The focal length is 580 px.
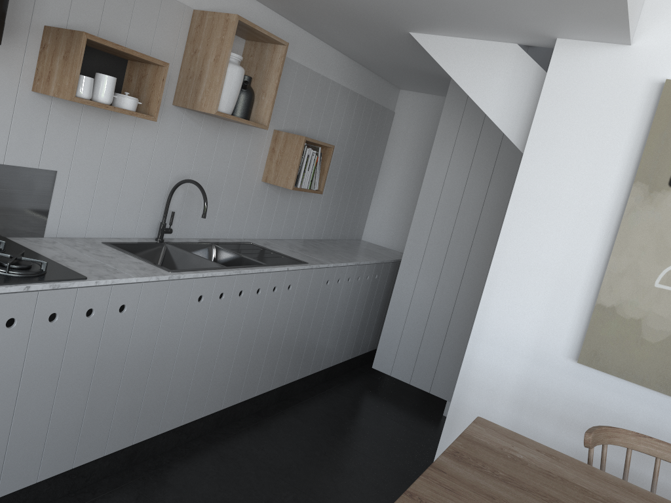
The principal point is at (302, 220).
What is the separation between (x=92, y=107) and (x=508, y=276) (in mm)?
2033

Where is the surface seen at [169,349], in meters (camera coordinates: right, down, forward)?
(-0.58, 0.57, 2.54)

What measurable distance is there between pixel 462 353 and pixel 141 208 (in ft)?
7.80

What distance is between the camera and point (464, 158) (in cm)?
401

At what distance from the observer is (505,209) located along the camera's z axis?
385 centimetres

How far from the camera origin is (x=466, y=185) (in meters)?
3.99

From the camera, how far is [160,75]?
8.32 feet

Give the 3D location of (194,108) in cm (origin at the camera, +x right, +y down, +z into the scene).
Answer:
(-54, -56, 287)

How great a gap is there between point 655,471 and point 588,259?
1016 millimetres

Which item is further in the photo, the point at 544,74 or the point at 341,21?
the point at 341,21

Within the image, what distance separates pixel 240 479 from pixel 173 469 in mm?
309

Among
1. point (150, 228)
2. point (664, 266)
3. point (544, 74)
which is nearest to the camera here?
point (664, 266)

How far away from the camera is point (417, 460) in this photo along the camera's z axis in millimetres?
3275

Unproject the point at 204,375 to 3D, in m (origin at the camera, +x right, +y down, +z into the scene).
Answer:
(-0.47, 0.76, 2.82)

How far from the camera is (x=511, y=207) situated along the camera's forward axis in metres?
2.68

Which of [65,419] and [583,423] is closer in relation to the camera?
[65,419]

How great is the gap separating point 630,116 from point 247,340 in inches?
81.9

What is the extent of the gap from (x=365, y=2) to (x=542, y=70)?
0.92 m

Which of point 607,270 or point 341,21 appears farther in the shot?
point 341,21

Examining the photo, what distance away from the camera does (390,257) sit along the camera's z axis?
466 centimetres

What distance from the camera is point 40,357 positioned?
1.98m

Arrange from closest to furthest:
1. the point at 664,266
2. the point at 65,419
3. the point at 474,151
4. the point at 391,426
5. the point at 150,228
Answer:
1. the point at 65,419
2. the point at 664,266
3. the point at 150,228
4. the point at 391,426
5. the point at 474,151

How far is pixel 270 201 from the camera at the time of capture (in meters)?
3.92
